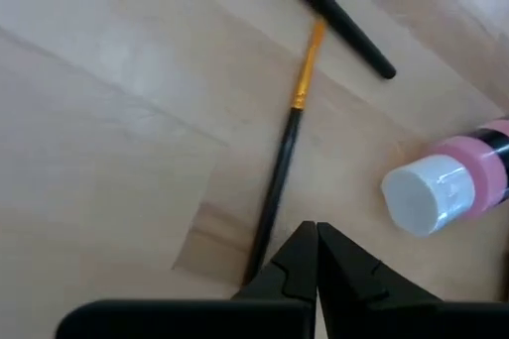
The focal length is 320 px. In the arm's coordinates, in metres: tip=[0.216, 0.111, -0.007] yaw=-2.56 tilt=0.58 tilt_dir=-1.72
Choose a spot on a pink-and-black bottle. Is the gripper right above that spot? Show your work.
Pink-and-black bottle: pixel (484, 169)
Spot straight below the gripper: (301, 231)
Error right in the image ≈ 0.062 m
Error up in the image ≈ 0.024 m
Image right, in the arm's axes = (cos(yaw), sin(yaw)) = (cos(-2.56), sin(-2.56)) = (-0.836, -0.549)
Image up, in the arm's axes = (-sin(yaw), cos(yaw)) = (0.549, -0.836)
Move = error right · image right + error up · image up = 0.062 · (-0.836, -0.549) + 0.024 · (0.549, -0.836) = (-0.039, -0.054) m
Goal = tip + move = (0.216, 0.111) + (-0.039, -0.054) = (0.177, 0.057) m
Length of the move = √((-0.039)² + (-0.054)²) = 0.067 m
Lined up (within 0.02 m)? 0.067 ≥ 0.02, so no
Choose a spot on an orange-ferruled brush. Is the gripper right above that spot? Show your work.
Orange-ferruled brush: pixel (285, 163)
Spot straight below the gripper: (301, 231)
Error right in the image ≈ -0.007 m
Error up in the image ≈ 0.025 m
Image right, in the arm's axes = (cos(yaw), sin(yaw)) = (cos(-2.56), sin(-2.56)) = (-0.836, -0.549)
Image up, in the arm's axes = (-sin(yaw), cos(yaw)) = (0.549, -0.836)
Move = error right · image right + error up · image up = -0.007 · (-0.836, -0.549) + 0.025 · (0.549, -0.836) = (0.020, -0.017) m
Goal = tip + move = (0.216, 0.111) + (0.020, -0.017) = (0.236, 0.094) m
Length of the move = √(0.020² + (-0.017)²) = 0.026 m
Lined up (within 0.02 m)? 0.026 ≥ 0.02, so no
